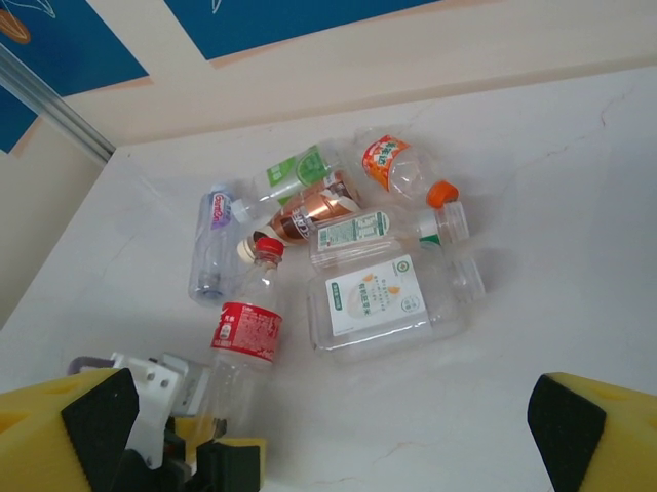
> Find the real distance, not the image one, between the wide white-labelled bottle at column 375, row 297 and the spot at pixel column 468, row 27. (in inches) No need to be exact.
13
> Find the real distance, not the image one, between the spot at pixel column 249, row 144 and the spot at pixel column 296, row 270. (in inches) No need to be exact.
11
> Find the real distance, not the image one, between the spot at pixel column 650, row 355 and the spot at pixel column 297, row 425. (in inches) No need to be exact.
12
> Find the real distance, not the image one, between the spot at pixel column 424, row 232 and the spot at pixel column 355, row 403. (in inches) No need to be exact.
7
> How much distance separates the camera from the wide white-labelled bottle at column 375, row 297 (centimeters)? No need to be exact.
37
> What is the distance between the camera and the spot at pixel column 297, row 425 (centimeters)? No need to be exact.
39
